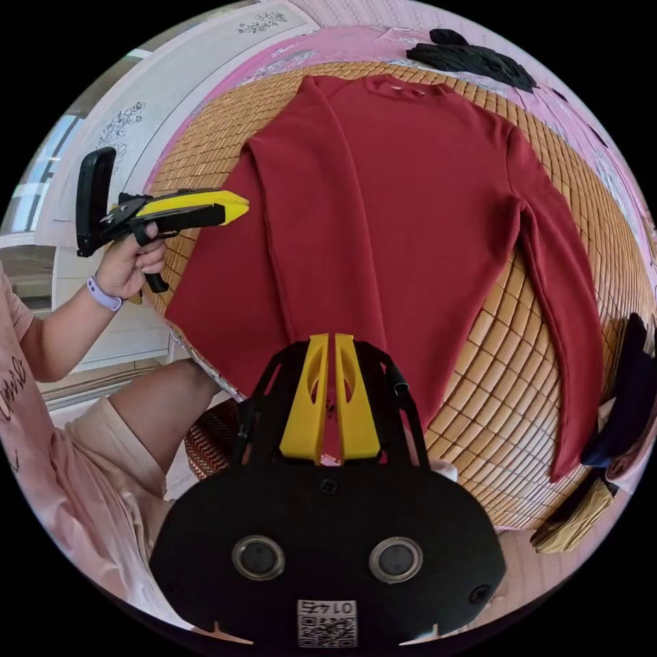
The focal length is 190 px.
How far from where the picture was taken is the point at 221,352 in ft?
0.898

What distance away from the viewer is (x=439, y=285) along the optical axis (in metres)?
0.190

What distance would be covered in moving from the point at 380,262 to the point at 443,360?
13.3cm

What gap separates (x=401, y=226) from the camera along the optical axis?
195mm

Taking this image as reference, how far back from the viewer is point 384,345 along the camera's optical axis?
0.209m

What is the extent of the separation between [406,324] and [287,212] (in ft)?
0.703

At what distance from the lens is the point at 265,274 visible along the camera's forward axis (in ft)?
0.802

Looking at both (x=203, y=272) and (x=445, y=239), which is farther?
(x=203, y=272)

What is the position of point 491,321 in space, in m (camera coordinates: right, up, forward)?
(0.189, 0.016, 0.177)

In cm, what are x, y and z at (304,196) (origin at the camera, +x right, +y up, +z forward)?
(-3.4, 18.9, 22.2)

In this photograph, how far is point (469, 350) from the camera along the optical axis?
18.8 cm

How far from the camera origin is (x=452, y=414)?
19.9 cm

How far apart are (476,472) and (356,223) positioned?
378 mm

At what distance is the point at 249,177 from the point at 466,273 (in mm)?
354

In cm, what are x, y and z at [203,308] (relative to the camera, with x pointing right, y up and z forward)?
(-21.3, 4.4, 28.2)

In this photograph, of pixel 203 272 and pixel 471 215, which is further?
pixel 203 272

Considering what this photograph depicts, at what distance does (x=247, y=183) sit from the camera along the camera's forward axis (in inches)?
9.54

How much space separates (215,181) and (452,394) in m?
0.560

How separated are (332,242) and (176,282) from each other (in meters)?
0.357

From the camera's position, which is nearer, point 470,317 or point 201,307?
point 470,317

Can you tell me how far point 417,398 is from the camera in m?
0.208
